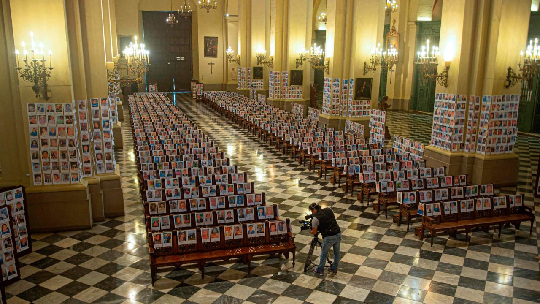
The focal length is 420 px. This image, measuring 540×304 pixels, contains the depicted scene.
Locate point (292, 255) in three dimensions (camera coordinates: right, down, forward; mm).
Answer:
(459, 2104, 8516)

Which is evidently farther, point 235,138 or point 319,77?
point 319,77

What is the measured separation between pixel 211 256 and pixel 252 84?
25.3 metres

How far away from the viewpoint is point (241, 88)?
34.3 m

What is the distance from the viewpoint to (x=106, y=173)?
34.7 ft

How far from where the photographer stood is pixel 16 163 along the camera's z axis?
9594 mm

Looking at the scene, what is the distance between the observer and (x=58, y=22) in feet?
29.6

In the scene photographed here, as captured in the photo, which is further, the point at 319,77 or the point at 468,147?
the point at 319,77

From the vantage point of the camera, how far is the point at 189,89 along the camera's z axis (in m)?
42.4

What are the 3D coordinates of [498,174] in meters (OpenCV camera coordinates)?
(7.09, 0.70, 13.01)

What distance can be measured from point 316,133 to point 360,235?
7.44m

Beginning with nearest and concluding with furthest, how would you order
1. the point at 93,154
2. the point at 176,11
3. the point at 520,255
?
the point at 520,255 < the point at 93,154 < the point at 176,11

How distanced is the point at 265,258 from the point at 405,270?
2744 millimetres

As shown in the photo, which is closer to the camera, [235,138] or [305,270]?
[305,270]

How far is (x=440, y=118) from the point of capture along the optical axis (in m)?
13.6

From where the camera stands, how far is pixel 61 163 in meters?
9.57

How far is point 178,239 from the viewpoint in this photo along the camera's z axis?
306 inches

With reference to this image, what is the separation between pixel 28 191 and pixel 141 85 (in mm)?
31875

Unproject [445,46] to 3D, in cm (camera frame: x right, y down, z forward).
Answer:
(553, -333, 1322)

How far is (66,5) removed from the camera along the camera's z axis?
962 centimetres

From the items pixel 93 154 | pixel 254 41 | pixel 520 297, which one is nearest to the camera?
pixel 520 297

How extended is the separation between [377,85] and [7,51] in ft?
49.3

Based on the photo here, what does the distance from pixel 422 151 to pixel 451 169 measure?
1114 mm
